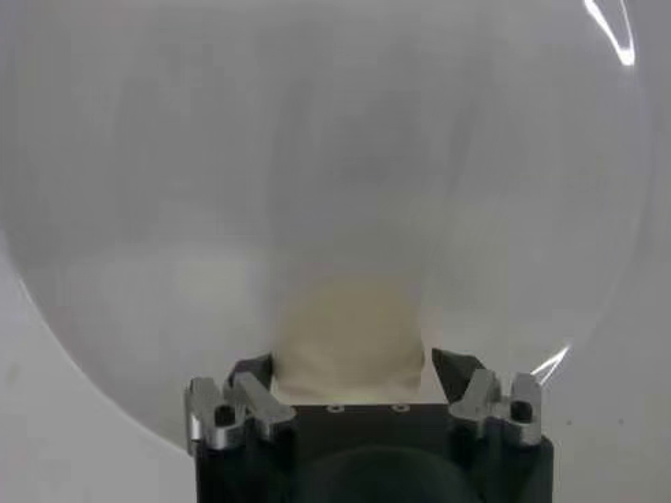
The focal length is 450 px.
A string stretched from the spot at 503,365 to the plate at 308,178 would measure 15.5cm.
Of the pair the spot at 578,375 and the spot at 324,313, the one farther out is the spot at 578,375.
Taking depth into account, the spot at 342,320 and the spot at 82,220 are 13.1cm apart.
The range from the camera to the plate at 308,178 is 22.0cm.
Between the spot at 82,220 and the spot at 535,369, the one lying at greater depth is the spot at 535,369.
The spot at 342,320 lies at roughly 23.8cm from the camera.
Relative to the spot at 269,93, the spot at 503,365 is further back by 4.9cm.
